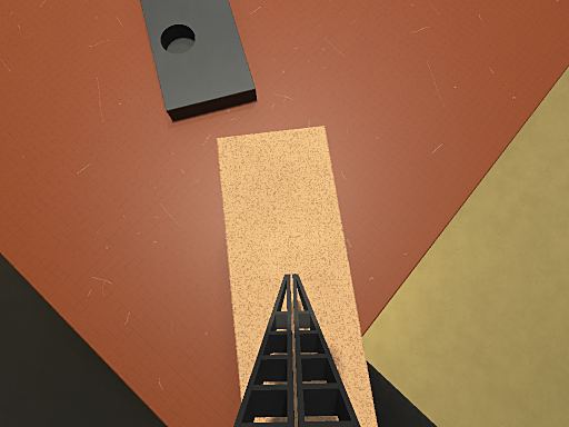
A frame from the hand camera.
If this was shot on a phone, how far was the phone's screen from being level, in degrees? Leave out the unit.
12
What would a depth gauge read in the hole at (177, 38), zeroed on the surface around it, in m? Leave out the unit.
0.02
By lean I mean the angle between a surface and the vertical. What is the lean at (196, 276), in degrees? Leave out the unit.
90
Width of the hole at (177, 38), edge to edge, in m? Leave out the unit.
0.04
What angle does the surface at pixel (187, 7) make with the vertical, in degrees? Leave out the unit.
90
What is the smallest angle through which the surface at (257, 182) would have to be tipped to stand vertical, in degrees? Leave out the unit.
90
